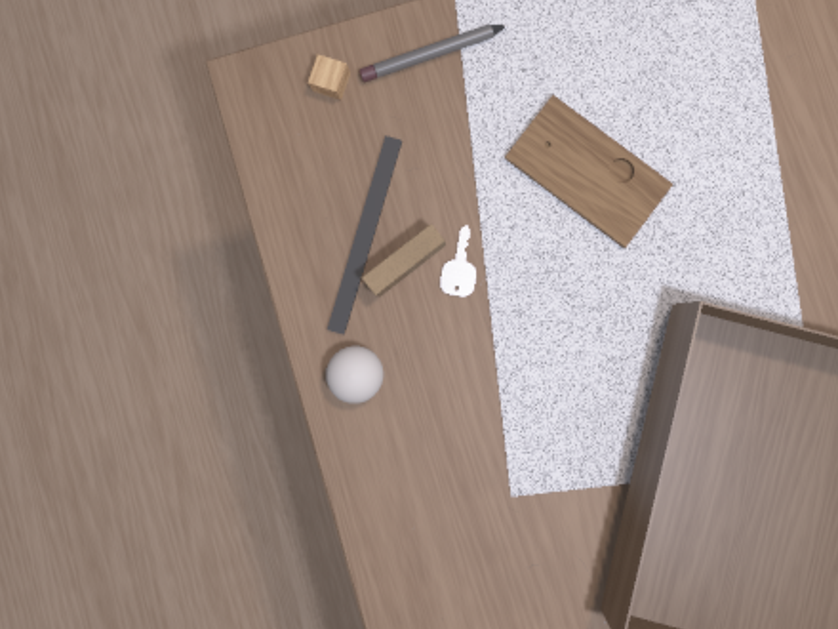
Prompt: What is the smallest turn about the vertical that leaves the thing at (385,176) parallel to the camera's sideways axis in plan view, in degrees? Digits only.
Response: 74

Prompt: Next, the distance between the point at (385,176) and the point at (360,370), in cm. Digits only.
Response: 14.5

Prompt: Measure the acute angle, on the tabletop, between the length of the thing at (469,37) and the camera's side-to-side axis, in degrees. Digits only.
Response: 20

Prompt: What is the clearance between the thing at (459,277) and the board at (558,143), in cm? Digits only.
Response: 5.6

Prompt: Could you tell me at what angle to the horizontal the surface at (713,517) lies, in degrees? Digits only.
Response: 0

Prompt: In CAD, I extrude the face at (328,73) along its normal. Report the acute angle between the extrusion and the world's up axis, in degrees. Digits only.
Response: 0

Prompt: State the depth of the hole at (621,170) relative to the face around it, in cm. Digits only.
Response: 0.7

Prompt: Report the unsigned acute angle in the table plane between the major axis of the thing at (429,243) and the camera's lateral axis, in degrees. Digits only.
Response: 38

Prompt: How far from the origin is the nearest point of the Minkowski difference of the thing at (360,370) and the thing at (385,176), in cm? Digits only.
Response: 1.4

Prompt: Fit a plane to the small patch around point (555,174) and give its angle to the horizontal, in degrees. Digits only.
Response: 0

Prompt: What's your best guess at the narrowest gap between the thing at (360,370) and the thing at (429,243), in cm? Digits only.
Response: 3.7

